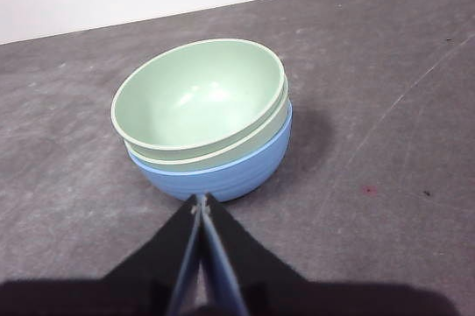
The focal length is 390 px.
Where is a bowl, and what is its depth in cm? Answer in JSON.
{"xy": [197, 98], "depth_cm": 38.7}
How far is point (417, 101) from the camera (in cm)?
36.0
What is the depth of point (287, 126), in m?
0.29
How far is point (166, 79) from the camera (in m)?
0.36
